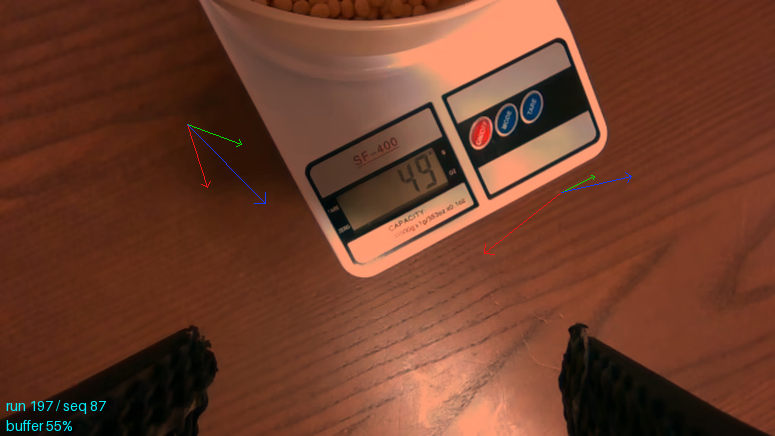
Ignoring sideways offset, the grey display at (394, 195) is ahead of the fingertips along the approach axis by ten centimetres.
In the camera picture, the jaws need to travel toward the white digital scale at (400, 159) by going up.
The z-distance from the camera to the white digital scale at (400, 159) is nineteen centimetres.
